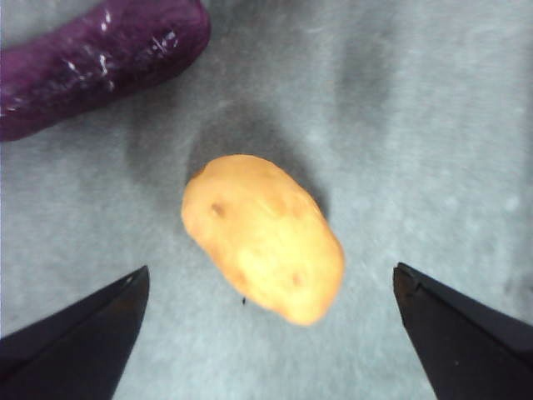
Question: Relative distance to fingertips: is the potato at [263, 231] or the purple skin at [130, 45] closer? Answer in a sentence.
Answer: In the comparison of the potato at [263, 231] and the purple skin at [130, 45], the gripper's nearest is the potato.

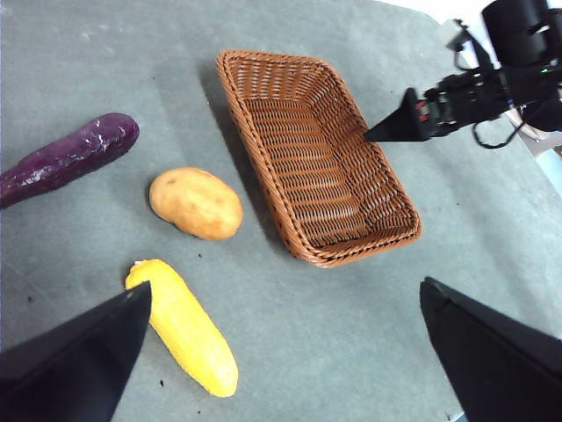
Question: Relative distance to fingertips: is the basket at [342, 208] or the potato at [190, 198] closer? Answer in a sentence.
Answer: In the comparison of the basket at [342, 208] and the potato at [190, 198], the gripper's nearest is the potato.

